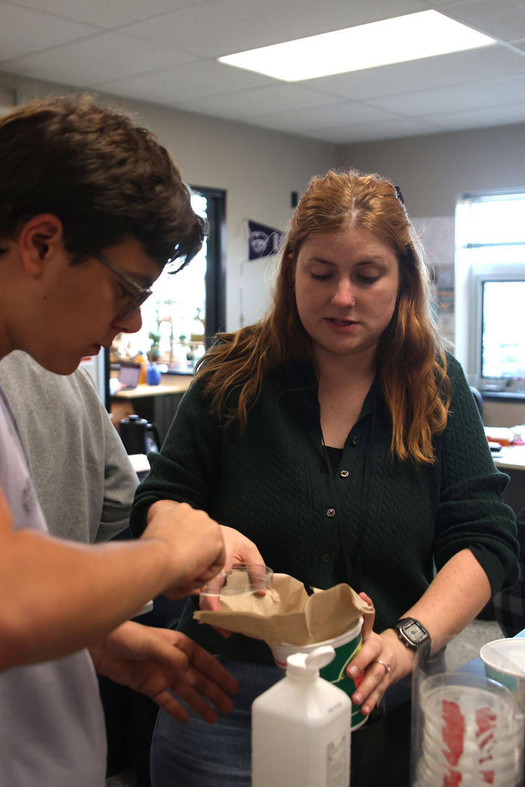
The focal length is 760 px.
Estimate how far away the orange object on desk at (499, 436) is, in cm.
421.5
